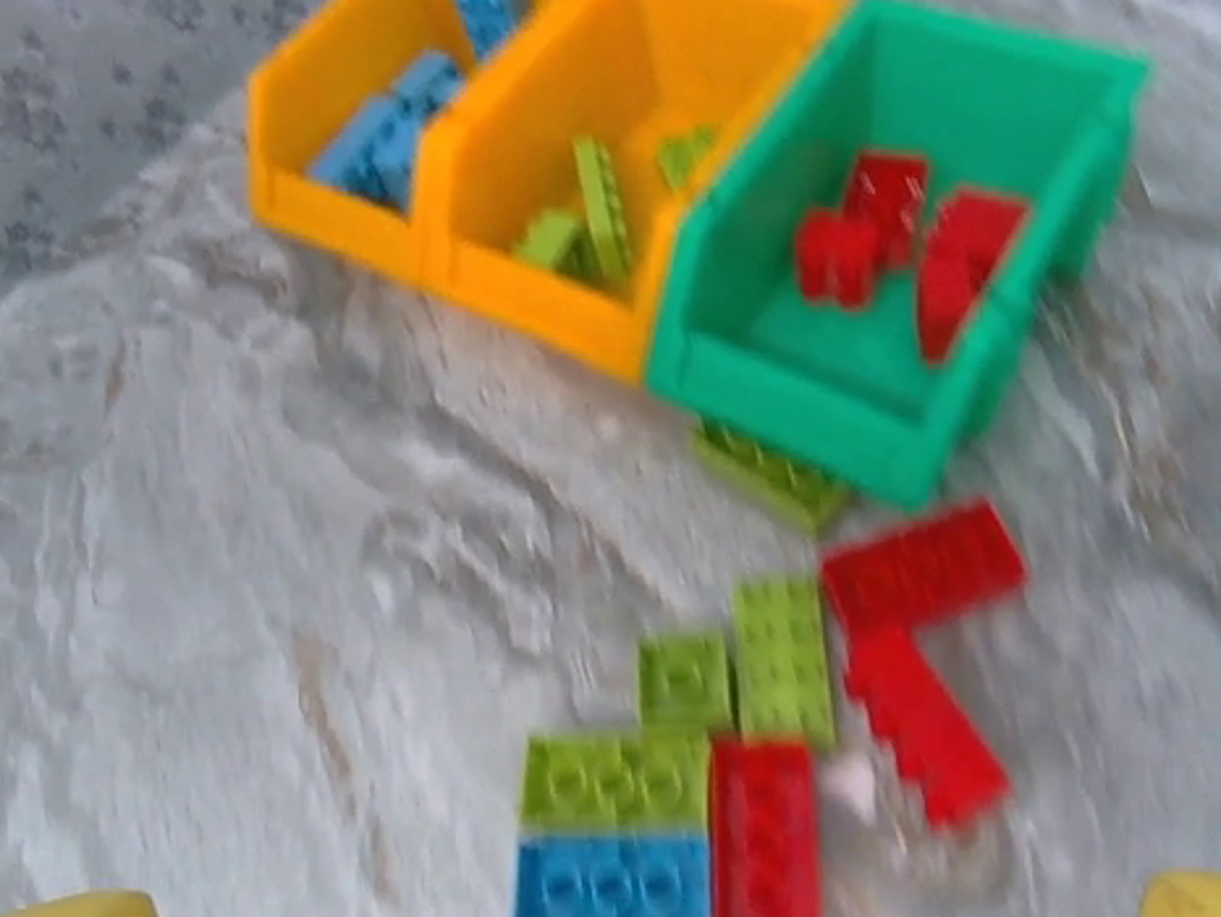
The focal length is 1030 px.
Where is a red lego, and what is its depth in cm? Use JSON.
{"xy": [766, 805], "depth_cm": 32.5}
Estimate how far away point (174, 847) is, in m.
0.386
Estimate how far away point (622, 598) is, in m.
0.396
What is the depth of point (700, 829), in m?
0.326
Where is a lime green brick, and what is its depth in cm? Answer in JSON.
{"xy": [787, 488], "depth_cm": 38.8}
